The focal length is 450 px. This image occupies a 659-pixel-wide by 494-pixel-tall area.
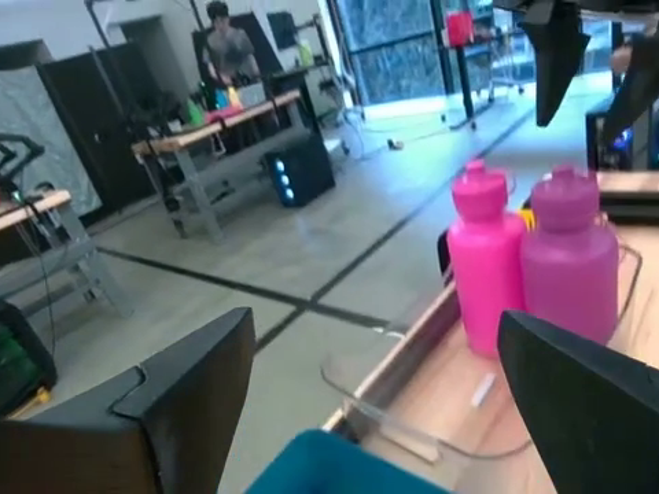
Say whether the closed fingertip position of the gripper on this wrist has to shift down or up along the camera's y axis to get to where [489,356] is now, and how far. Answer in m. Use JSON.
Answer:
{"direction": "down", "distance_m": 0.091}

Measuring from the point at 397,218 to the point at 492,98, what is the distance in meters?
2.781

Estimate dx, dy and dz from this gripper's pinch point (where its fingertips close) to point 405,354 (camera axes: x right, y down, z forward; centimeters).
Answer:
(6.8, 9.4, 35.9)

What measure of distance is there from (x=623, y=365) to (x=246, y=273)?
2.954 m

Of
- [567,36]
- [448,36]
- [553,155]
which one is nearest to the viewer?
[567,36]

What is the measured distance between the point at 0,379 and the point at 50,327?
2.954 ft

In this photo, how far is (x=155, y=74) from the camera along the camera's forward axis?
4882 millimetres

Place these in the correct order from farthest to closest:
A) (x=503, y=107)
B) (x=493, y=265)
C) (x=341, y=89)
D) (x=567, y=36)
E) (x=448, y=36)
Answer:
(x=341, y=89) > (x=503, y=107) > (x=448, y=36) > (x=493, y=265) > (x=567, y=36)

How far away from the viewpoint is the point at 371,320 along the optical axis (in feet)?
6.823

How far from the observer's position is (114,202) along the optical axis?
18.401 ft

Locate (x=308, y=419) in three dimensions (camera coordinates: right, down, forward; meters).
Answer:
(-0.078, 0.636, 1.633)

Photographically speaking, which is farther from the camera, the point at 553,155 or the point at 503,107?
the point at 503,107

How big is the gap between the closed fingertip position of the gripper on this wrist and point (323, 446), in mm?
266

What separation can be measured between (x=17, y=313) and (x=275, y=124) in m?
2.455

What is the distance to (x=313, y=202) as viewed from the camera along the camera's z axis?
12.779 feet

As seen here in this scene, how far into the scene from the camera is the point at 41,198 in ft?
8.196

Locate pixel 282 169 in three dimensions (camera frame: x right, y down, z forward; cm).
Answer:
(-38.7, -63.6, 367.1)

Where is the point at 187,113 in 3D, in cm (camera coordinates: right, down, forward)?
(-115.4, -108.9, 364.6)

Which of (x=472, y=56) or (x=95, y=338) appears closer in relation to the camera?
(x=95, y=338)

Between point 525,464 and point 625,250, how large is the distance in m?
0.344

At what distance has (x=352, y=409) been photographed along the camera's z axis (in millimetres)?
422

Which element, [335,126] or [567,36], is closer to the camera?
[567,36]

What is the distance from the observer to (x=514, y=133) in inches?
151.82

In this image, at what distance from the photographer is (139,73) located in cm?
497.1

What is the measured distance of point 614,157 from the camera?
2.103 metres

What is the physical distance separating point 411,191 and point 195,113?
1835 millimetres

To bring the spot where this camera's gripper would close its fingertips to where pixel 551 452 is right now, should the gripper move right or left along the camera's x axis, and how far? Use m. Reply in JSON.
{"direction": "right", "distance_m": 0.030}
